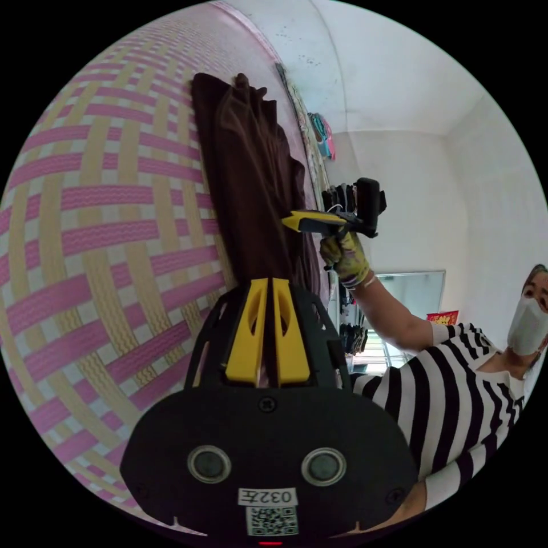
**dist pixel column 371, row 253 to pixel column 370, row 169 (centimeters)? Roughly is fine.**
126 cm or so.

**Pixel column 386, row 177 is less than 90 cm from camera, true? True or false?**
False.

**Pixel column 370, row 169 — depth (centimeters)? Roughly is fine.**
I'd estimate 175 cm.

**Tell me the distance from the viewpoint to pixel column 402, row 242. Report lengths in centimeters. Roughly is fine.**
I'd say 194 cm.

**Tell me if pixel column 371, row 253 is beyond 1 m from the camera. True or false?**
True.

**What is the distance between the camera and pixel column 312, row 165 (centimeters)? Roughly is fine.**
It's 89 cm away.

